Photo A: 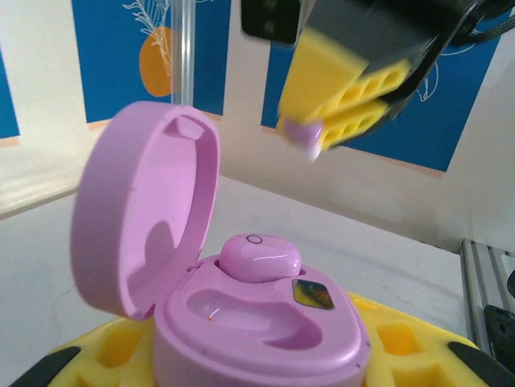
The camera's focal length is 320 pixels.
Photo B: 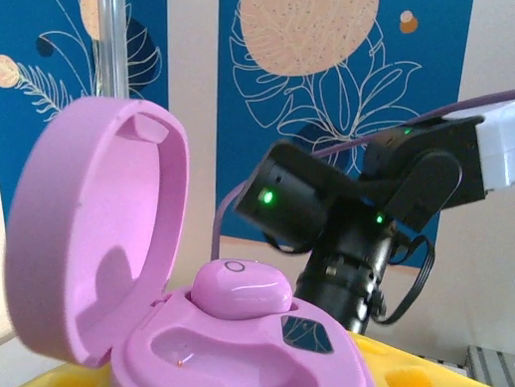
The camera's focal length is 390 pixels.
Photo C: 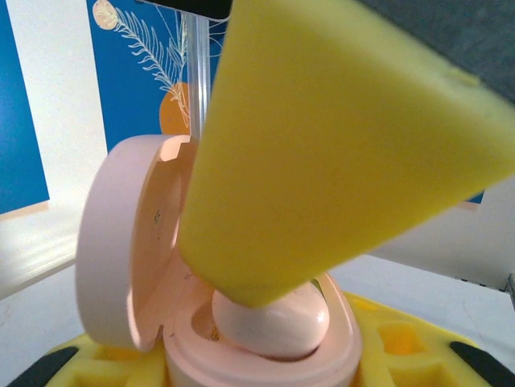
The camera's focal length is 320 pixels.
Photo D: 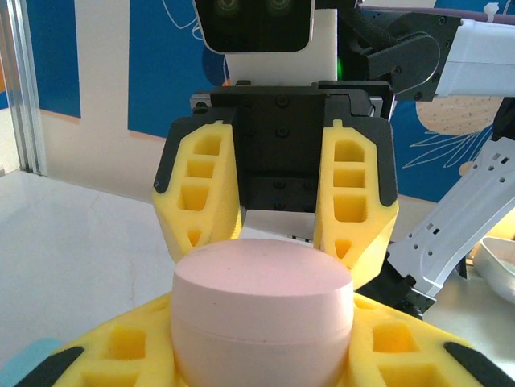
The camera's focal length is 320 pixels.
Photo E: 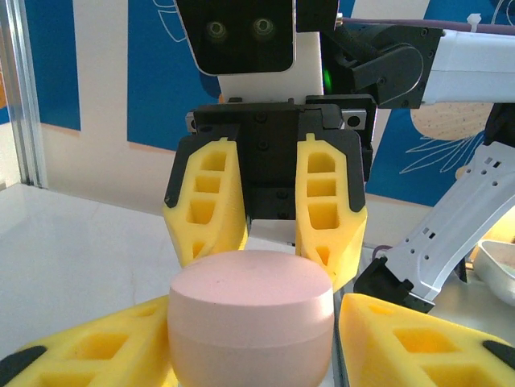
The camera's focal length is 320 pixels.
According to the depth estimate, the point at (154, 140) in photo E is twenty-eight inches from the camera.
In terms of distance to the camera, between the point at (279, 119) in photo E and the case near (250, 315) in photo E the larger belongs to the point at (279, 119) in photo E.
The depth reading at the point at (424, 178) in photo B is ten inches.
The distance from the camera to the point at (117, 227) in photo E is twenty-five inches.
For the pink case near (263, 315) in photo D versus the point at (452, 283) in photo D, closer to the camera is the pink case near (263, 315) in photo D.
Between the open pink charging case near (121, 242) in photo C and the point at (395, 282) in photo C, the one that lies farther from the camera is the point at (395, 282) in photo C.
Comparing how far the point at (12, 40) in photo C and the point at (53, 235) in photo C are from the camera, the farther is the point at (53, 235) in photo C.
